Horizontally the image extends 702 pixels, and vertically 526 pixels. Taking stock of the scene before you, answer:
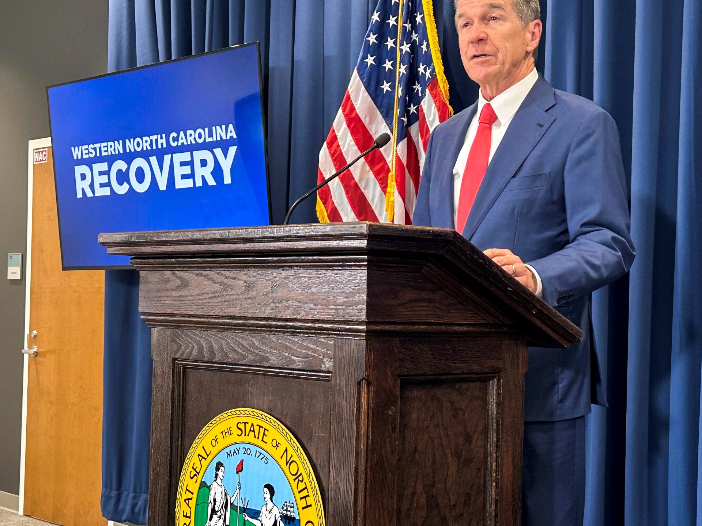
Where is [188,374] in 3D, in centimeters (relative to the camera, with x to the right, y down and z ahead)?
(-23, 16, 113)

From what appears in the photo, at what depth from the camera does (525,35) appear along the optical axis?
1.74 metres

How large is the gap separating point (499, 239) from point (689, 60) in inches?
36.7

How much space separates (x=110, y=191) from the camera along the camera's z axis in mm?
3468

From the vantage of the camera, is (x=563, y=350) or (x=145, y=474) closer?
(x=563, y=350)

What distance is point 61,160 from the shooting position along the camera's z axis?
12.0 ft

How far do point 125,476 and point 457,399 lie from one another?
294 cm

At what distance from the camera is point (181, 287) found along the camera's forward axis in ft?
3.74

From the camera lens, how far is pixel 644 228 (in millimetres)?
2075

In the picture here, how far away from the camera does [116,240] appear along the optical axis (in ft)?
3.86

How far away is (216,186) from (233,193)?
9cm

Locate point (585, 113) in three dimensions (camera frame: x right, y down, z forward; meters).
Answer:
(0.46, -0.30, 1.56)

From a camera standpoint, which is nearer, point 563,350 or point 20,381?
point 563,350

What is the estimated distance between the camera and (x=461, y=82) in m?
2.65

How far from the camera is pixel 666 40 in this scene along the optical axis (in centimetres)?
216

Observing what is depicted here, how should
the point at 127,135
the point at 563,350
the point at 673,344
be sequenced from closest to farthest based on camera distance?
the point at 563,350
the point at 673,344
the point at 127,135

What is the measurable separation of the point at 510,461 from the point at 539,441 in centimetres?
30

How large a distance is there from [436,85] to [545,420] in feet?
4.92

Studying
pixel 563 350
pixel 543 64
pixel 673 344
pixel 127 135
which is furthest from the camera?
pixel 127 135

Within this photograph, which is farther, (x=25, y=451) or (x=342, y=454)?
(x=25, y=451)

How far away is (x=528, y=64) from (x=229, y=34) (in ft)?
6.42

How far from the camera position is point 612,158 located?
1531mm

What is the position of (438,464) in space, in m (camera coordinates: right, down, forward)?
(0.11, 0.25, 1.00)
